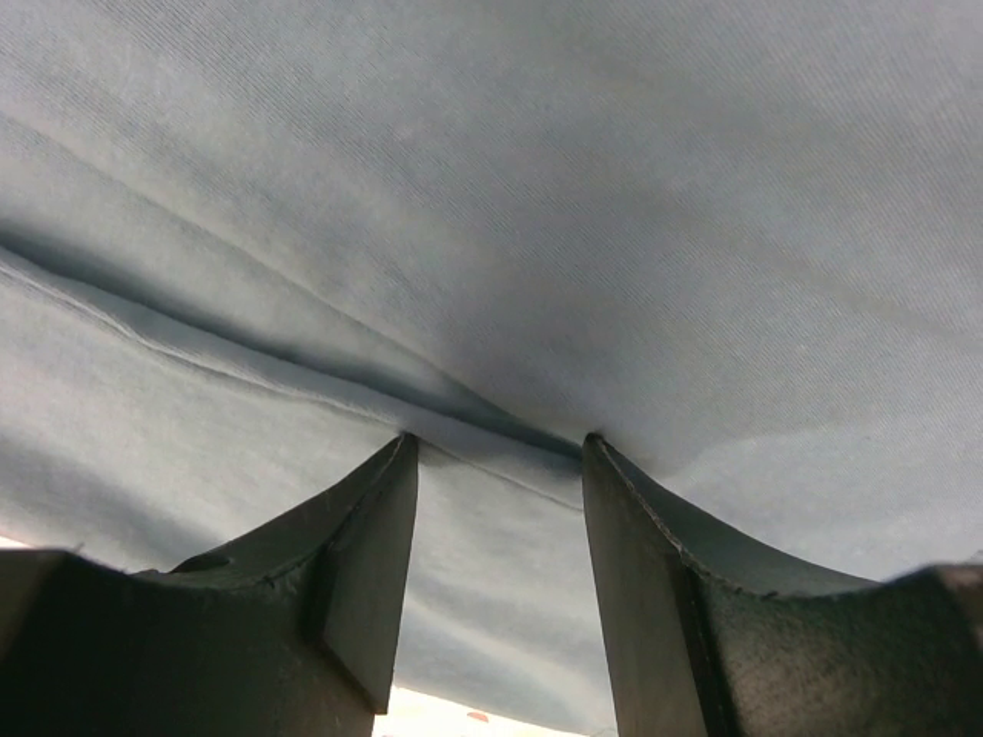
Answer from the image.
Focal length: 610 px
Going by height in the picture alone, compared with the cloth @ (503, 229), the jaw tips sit lower.
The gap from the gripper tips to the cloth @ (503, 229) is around 5.6 cm.
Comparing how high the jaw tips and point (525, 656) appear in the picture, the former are higher.
